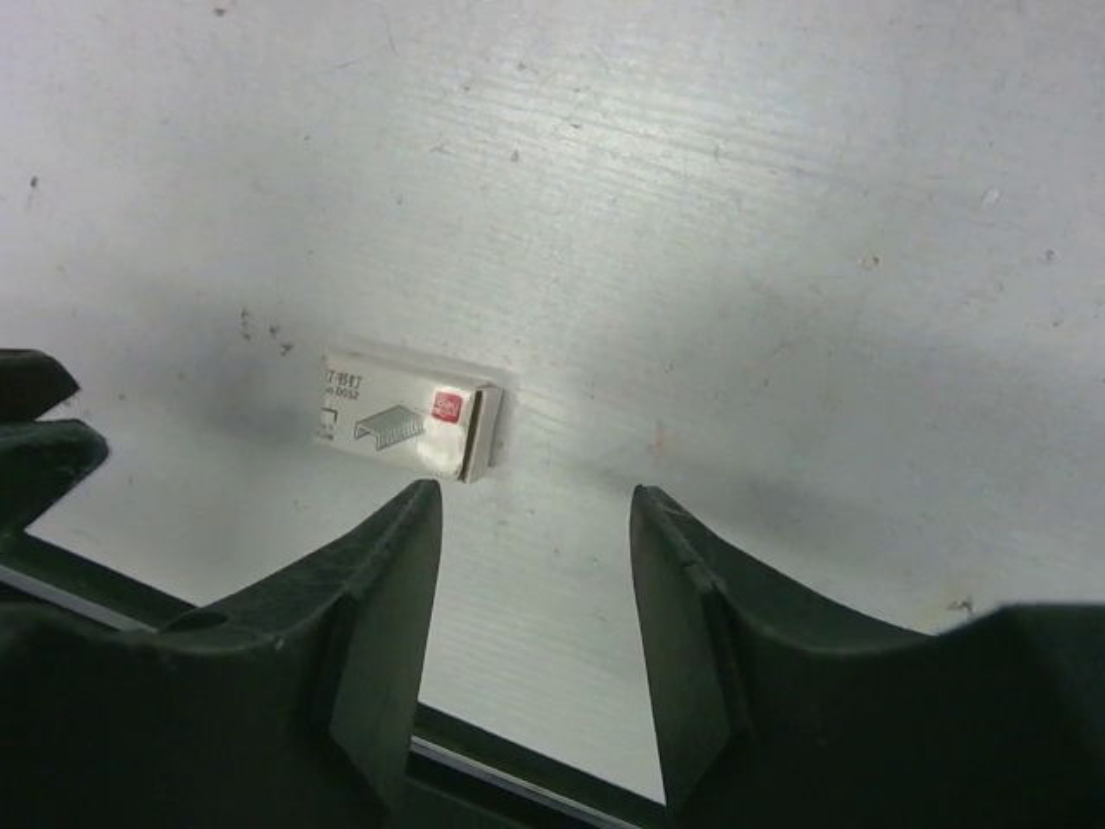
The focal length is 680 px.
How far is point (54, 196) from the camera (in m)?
0.243
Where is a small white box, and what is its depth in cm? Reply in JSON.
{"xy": [392, 410], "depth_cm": 20.9}
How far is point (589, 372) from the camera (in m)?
0.210
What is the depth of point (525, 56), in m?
0.196
